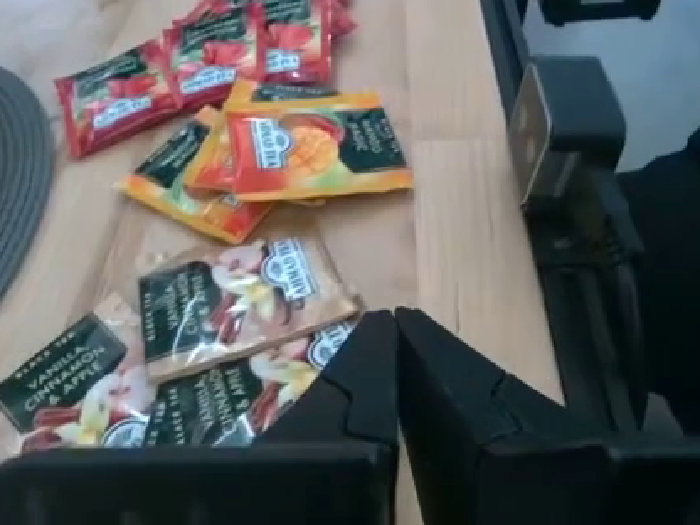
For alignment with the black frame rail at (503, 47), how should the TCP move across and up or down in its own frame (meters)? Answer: The gripper should go 0.079 m right and 0.047 m up.
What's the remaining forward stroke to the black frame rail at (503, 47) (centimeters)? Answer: Close to 21.4 cm.
